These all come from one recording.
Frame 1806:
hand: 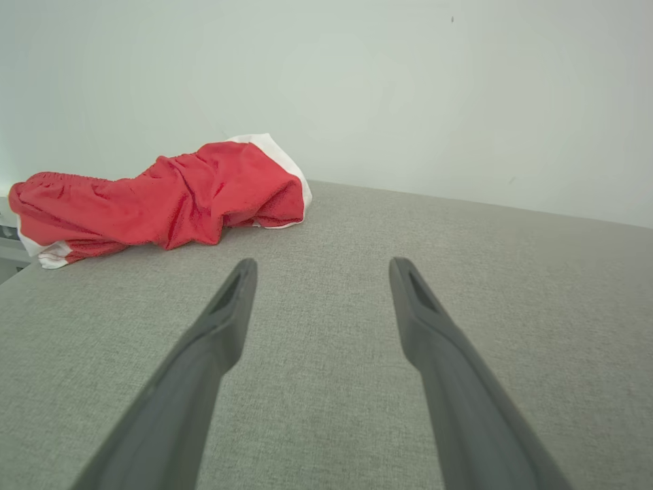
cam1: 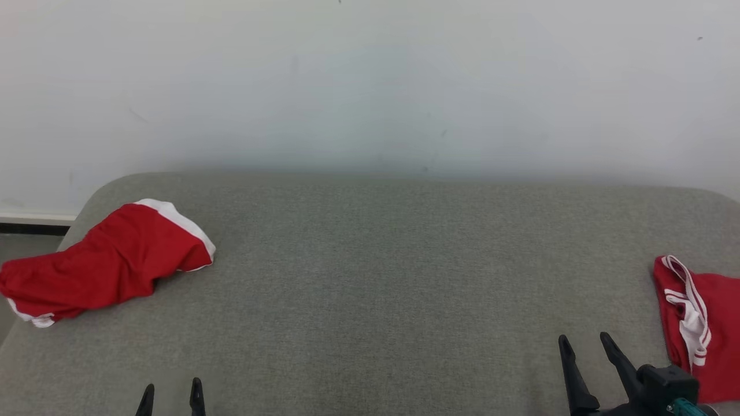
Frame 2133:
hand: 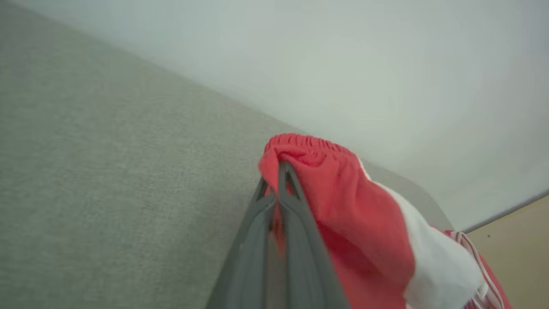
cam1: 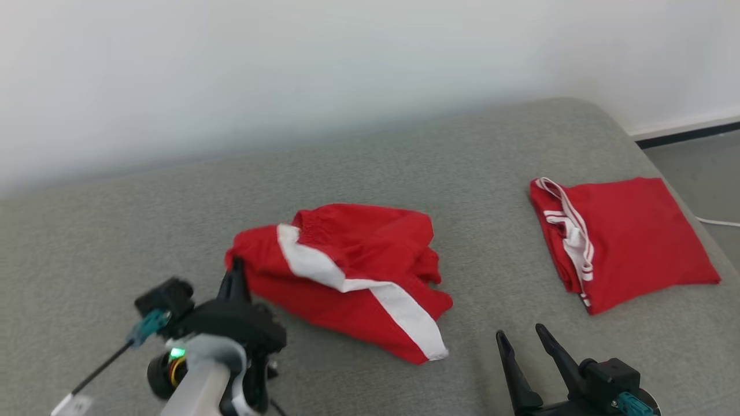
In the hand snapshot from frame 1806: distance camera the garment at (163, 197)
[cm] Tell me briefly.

Looks like 30.8 centimeters.

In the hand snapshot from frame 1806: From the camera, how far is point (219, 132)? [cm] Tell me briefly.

Roughly 66.2 centimeters from the viewpoint.

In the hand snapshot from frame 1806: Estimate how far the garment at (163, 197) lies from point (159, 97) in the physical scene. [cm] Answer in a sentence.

I'd say 45.5 centimeters.

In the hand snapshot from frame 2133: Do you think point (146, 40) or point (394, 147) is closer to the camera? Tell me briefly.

Point (146, 40), I think.

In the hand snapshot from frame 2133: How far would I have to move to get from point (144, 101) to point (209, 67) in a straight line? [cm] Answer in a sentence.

My estimate is 23.7 centimeters.

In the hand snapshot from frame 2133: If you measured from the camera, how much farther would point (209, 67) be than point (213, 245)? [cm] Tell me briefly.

by 26.1 centimeters

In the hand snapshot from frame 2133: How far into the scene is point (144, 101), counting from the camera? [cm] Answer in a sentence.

Point (144, 101) sits about 24.1 centimeters away.

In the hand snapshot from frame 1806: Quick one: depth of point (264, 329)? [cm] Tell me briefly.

Looks like 23.3 centimeters.

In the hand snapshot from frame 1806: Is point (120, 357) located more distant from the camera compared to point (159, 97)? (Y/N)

N

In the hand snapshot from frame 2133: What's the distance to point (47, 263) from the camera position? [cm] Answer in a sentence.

Point (47, 263) sits about 11.5 centimeters away.

